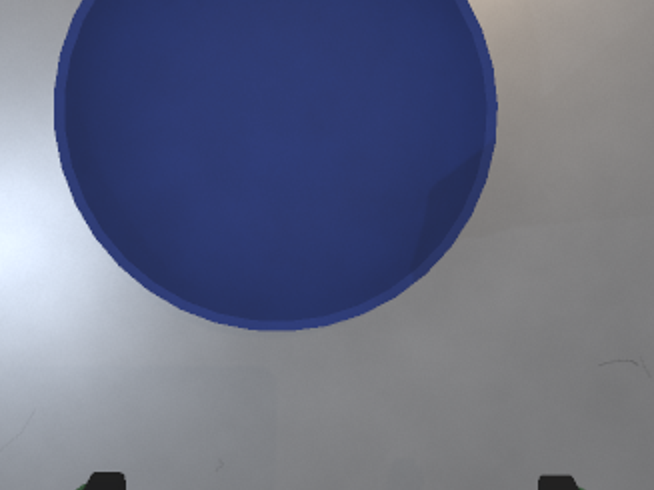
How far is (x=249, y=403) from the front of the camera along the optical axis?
29.5cm

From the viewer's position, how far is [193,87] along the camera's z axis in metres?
0.268

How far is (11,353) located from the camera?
291 mm

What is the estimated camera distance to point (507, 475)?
301 mm

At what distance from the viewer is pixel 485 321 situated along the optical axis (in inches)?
11.39

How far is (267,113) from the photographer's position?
0.270 m

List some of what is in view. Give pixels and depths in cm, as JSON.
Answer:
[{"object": "bowl", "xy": [275, 109], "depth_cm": 27.0}]
